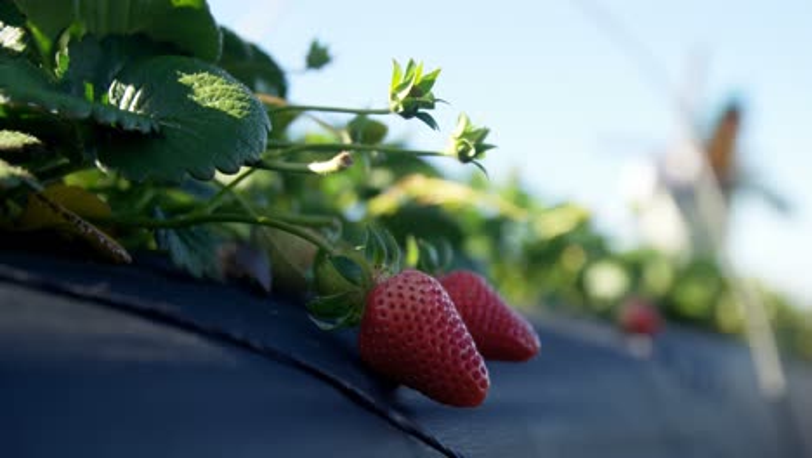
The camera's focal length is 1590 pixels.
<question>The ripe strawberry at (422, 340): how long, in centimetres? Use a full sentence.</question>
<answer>Measured along its longest side, the ripe strawberry at (422, 340) is about 4.0 cm.</answer>
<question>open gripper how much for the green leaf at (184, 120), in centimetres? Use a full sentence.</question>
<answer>The real-world width of the green leaf at (184, 120) is close to 4.0 cm.</answer>
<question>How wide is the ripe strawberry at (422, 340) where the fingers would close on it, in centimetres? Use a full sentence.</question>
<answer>The width of the ripe strawberry at (422, 340) is 2.5 cm.</answer>
